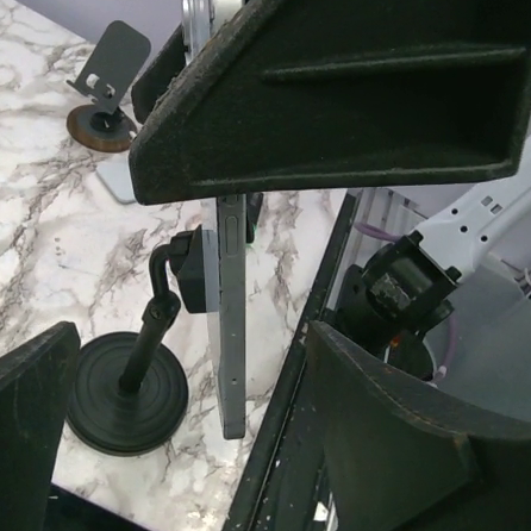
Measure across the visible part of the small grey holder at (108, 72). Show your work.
Physical size ≈ 15.4 cm
Opposite edges: (94, 149), (117, 20)
Size in pixels = √((117 − 94)² + (149 − 20)²) = 131 px
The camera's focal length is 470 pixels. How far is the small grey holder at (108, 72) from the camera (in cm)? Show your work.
Depth = focal length × physical size ÷ size in pixels = 470 × 15.4 ÷ 131 = 55.3 cm
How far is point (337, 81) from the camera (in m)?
0.094
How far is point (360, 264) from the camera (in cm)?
63.4
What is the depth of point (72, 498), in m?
0.348
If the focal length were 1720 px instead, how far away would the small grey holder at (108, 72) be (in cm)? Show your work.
Depth = focal length × physical size ÷ size in pixels = 1720 × 15.4 ÷ 131 = 202.2 cm
